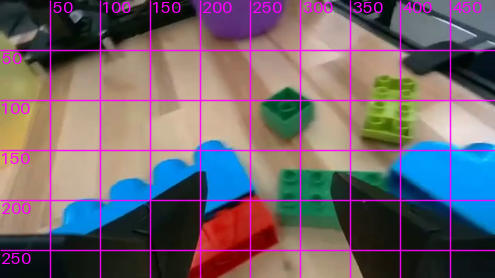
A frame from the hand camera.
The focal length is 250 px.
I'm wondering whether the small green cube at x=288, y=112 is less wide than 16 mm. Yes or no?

no

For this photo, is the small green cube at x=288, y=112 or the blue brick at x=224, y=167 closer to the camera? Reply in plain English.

The blue brick is nearer the lens.

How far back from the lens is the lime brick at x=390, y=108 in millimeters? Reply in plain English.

183 mm.

